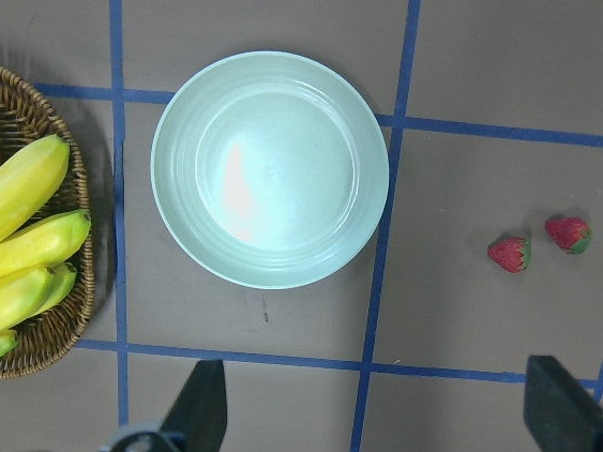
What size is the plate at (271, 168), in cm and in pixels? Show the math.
Actual size ≈ 19.7 cm
Edges: (269, 51), (269, 288)
Size in the image = 288 − 51 = 237 px
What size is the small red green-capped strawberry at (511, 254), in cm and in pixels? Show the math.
Actual size ≈ 3.6 cm
Edges: (488, 254), (530, 254)
Size in the image = 530 − 488 = 42 px
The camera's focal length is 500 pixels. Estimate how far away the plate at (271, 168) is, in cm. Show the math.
Distance from the camera = focal length × actual size / size in the image = 500 × 19.7 / 237 = 41.6 cm
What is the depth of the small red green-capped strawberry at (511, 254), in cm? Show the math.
Distance from the camera = focal length × actual size / size in the image = 500 × 3.6 / 42 = 42.9 cm
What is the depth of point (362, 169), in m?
0.429
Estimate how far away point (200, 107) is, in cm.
41.3
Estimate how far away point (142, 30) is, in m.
0.409
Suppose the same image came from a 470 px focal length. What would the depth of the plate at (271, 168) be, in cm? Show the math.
Distance from the camera = focal length × actual size / size in the image = 470 × 19.7 / 237 = 39.1 cm
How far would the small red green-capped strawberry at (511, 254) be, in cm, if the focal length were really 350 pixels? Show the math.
Distance from the camera = focal length × actual size / size in the image = 350 × 3.6 / 42 = 30.0 cm
